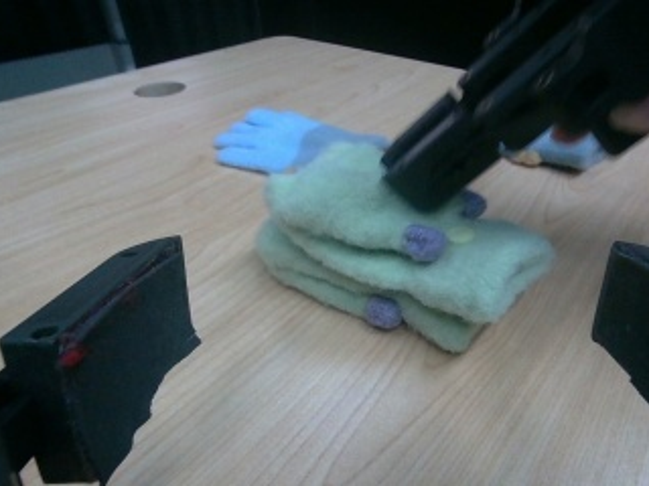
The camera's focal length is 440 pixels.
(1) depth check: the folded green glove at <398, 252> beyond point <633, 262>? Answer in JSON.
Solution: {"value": true}
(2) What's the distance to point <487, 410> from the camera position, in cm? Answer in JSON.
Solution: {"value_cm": 15.2}
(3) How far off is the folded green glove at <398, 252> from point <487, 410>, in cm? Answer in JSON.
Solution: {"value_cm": 6.6}
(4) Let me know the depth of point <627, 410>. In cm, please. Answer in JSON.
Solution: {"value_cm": 14.8}
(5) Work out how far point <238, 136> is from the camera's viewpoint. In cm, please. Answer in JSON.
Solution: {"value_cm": 33.2}
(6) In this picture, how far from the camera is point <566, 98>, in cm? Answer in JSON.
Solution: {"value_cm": 12.2}
